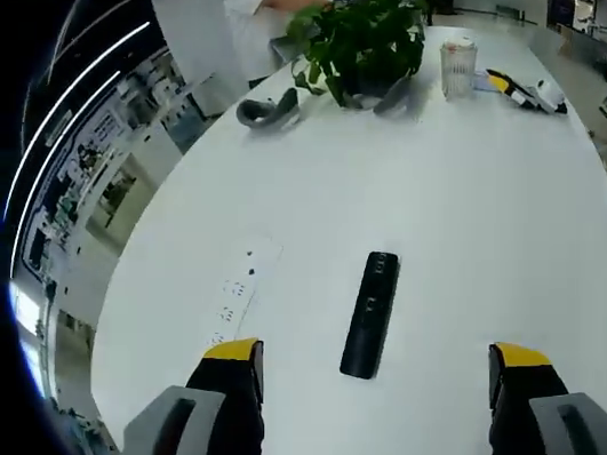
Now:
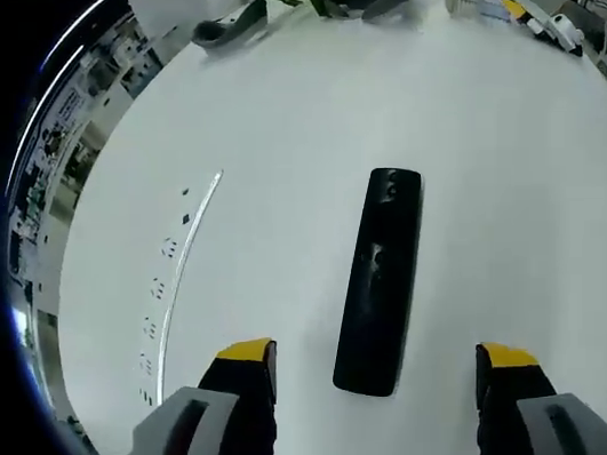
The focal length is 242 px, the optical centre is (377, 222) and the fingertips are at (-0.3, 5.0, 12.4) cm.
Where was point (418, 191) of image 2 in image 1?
[395, 268]
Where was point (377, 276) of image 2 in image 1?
[368, 314]
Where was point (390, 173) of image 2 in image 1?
[380, 255]
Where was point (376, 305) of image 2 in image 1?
[366, 332]
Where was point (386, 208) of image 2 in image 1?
[376, 276]
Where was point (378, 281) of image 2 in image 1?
[368, 318]
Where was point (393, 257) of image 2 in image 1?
[378, 305]
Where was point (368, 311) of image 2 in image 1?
[362, 333]
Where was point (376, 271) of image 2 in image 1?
[368, 311]
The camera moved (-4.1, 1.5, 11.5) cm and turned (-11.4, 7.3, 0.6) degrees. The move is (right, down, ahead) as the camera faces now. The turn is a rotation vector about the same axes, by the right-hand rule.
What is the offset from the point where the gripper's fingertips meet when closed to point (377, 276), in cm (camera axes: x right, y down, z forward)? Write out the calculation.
Same point in image 1: (368, 314)
Lens distortion: small
Without the rotation = (368, 314) rotated by (11.4, -7.3, -0.6) degrees = (339, 263)
Shift in x = 339 - 377 = -38 px
Pixels from centre = 339 - 377 = -38 px
Depth = (focal length × move right - pixels from centre × move ahead) / shift = (242 × (-4.1) - (-38) × 11.5) / (-38) = (-992.2 - (-437)) / (-38) = -555.2 / (-38) = 14.6 cm
Right of the camera = (x - centre x) × depth / focal length = (377 - 377) × 14.6 / 242 = 0.0 cm
Down from the camera = (y - centre y) × depth / focal length = (276 - 222) × 14.6 / 242 = 3.3 cm
Offset = (right, down, depth) - fingertips = (0.0, 3.3, 14.6) - (-0.3, 5.0, 12.4) = (0.3, -1.7, 2.2) cm
Would the fingertips close on that exact spot? no
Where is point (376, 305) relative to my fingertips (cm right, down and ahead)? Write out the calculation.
Same point in image 1: (366, 332)
Lens distortion: small
Without the rotation = (366, 332) rotated by (11.4, -7.3, -0.6) degrees = (337, 279)
Shift in x = 337 - 376 = -39 px
Pixels from centre = 337 - 377 = -40 px
Depth = (focal length × move right - pixels from centre × move ahead) / shift = (242 × (-4.1) - (-40) × 11.5) / (-39) = (-992.2 - (-460)) / (-39) = -532.2 / (-39) = 13.6 cm
Right of the camera ≈ -0.1 cm
Down from the camera ≈ 4.9 cm
Offset = (right, down, depth) - fingertips = (-0.1, 4.9, 13.6) - (-0.3, 5.0, 12.4) = (0.2, -0.1, 1.2) cm
Would the fingertips close on that exact spot? maybe
